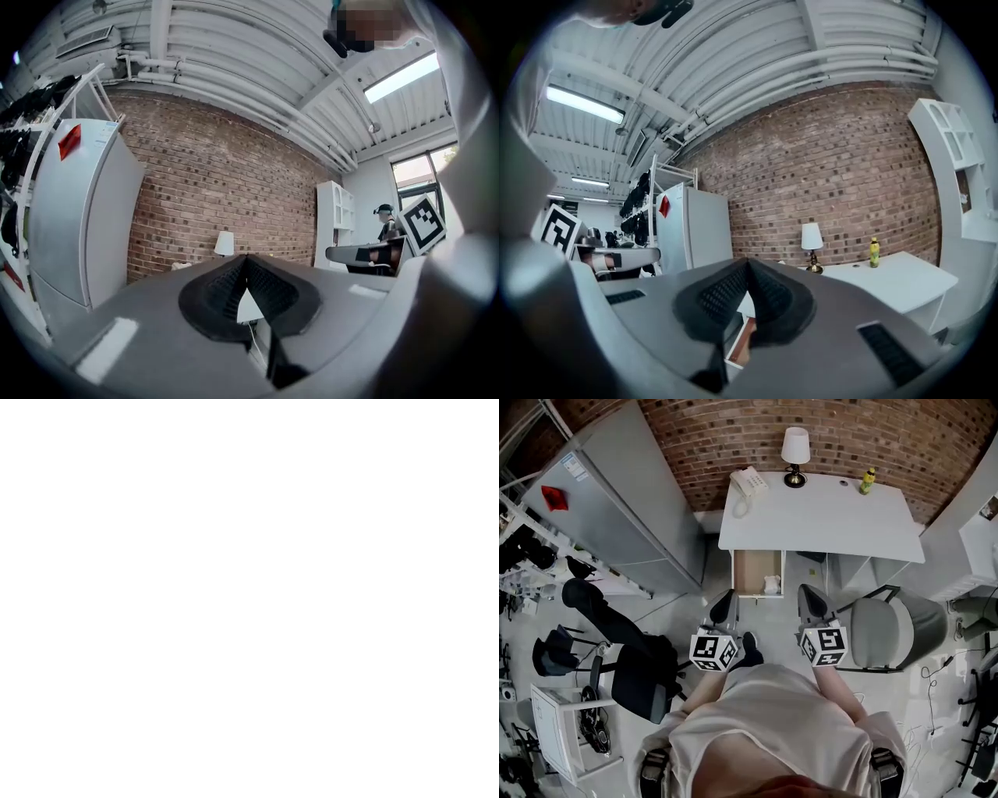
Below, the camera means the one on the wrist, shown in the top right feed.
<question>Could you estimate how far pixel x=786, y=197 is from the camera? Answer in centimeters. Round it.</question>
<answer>104 centimeters.</answer>
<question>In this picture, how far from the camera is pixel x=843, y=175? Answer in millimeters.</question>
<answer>829 millimeters.</answer>
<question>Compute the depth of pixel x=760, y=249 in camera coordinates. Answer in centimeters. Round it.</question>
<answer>109 centimeters.</answer>
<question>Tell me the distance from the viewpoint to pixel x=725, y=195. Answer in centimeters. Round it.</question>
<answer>123 centimeters.</answer>
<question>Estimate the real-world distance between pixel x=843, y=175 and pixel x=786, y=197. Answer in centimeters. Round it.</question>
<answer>54 centimeters.</answer>
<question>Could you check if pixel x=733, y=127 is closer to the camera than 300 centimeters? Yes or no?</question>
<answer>Yes.</answer>
